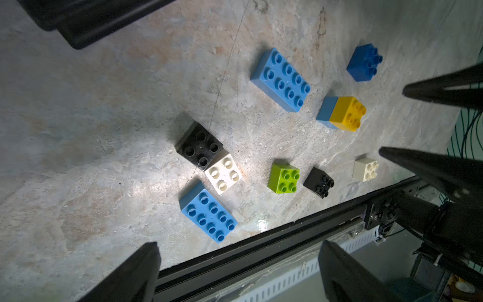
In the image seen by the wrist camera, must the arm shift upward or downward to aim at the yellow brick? Up.
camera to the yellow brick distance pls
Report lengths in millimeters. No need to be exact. 200 mm.
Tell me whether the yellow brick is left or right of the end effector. Right.
